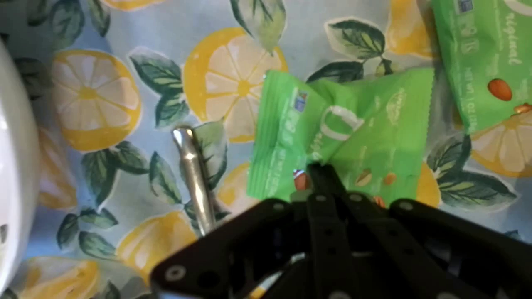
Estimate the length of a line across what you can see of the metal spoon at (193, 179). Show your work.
Real size ≈ 1.7 cm
Edge pixels: (185, 182), (207, 176)
Size in pixels = √((207 - 185)² + (182 - 176)²) = 23 px
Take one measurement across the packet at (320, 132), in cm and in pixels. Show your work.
Real size ≈ 9.5 cm
Edge pixels: (255, 130), (427, 136)
Size in pixels = √((427 - 255)² + (136 - 130)²) = 172 px
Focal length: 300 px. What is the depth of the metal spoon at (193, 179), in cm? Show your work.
Distance from the camera = focal length × real size / size in pixels = 300 × 1.7 / 23 = 22.2 cm
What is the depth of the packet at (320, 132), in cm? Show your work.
Distance from the camera = focal length × real size / size in pixels = 300 × 9.5 / 172 = 16.6 cm
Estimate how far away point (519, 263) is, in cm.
9.0
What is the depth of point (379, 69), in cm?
19.4
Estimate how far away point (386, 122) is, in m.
0.160
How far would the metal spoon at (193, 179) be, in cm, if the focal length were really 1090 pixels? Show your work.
Distance from the camera = focal length × real size / size in pixels = 1090 × 1.7 / 23 = 80.6 cm
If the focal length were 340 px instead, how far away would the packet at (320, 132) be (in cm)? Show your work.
Distance from the camera = focal length × real size / size in pixels = 340 × 9.5 / 172 = 18.8 cm
